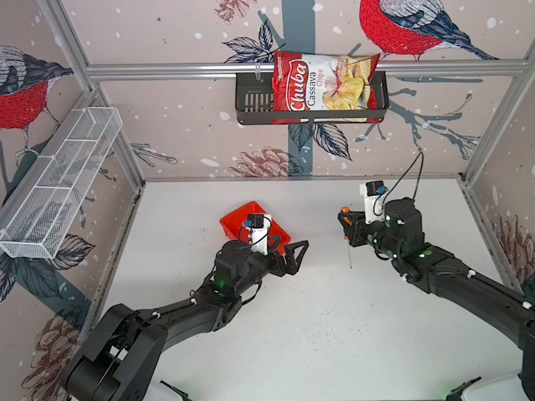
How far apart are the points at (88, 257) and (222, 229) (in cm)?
37.9
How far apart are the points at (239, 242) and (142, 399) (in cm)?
31.0
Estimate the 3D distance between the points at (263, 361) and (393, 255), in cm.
41.8
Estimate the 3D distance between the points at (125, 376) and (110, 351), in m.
0.080
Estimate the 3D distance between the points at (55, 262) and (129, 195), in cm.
43.2
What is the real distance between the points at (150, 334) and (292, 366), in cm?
47.7
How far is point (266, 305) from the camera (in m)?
0.936
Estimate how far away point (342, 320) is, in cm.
90.5
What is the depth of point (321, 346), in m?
0.862
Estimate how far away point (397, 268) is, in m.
0.657
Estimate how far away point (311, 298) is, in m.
0.939
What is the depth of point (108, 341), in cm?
46.0
